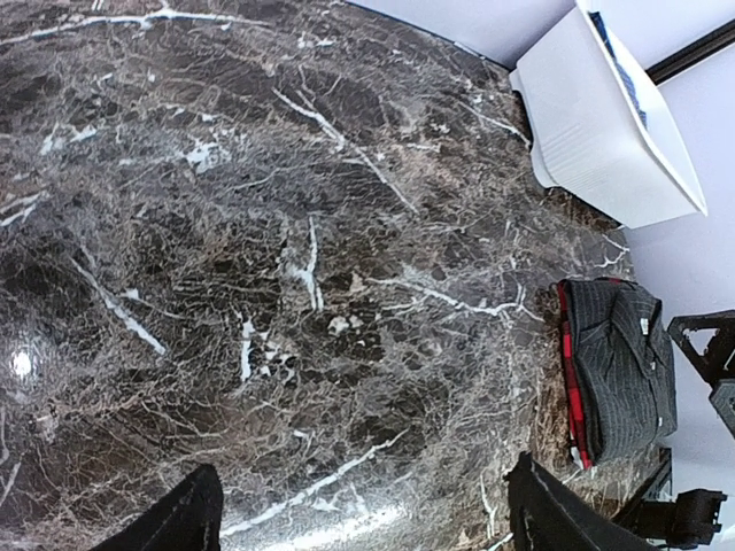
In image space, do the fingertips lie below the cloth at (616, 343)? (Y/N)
Y.
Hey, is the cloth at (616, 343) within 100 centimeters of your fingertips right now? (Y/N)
Y.
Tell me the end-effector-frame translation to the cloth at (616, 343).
30.4 centimeters to the right, 14.7 centimeters down and 26.9 centimeters forward.
